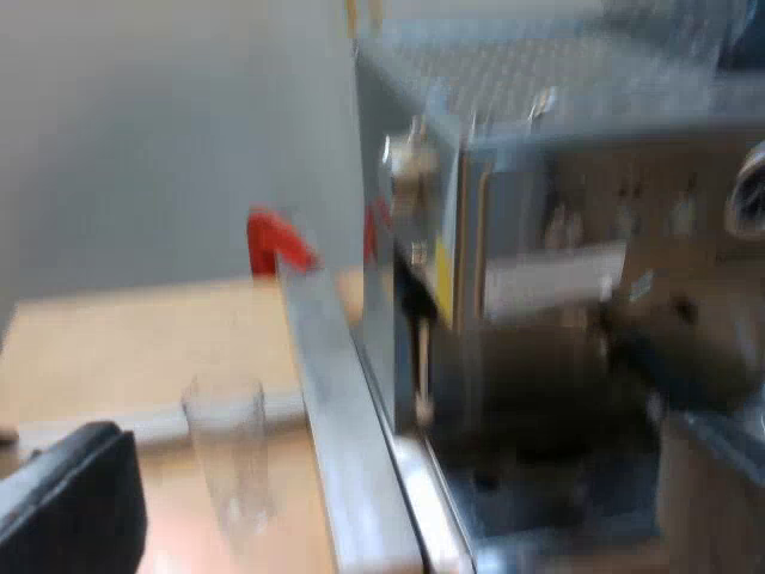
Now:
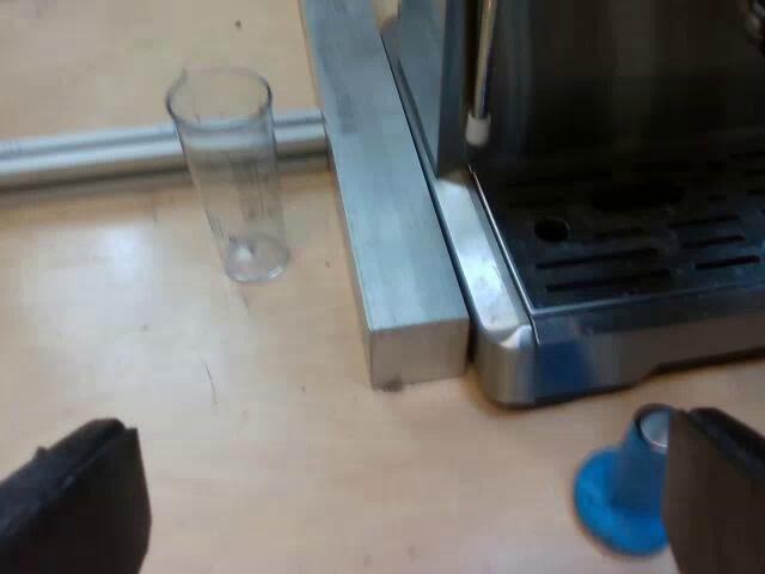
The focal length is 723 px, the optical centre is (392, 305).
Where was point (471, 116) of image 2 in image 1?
[418, 396]
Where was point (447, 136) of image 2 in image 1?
[401, 411]
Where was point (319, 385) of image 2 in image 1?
out of view
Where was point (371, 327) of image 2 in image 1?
[341, 563]
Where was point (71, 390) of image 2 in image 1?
out of view
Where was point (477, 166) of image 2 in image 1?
[427, 430]
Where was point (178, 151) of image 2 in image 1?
[185, 432]
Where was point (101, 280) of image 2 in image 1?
hidden
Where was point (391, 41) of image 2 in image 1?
[357, 332]
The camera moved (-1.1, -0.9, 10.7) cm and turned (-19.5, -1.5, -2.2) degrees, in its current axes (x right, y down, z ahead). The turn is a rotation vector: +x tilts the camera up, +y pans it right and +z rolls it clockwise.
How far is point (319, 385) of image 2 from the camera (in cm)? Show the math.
Match in image 1: out of view, so can't triangulate
Depth by eye ≈ 39.2 cm
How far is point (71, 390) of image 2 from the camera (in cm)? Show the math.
Match in image 1: out of view, so can't triangulate
Depth by eye ≈ 39.2 cm
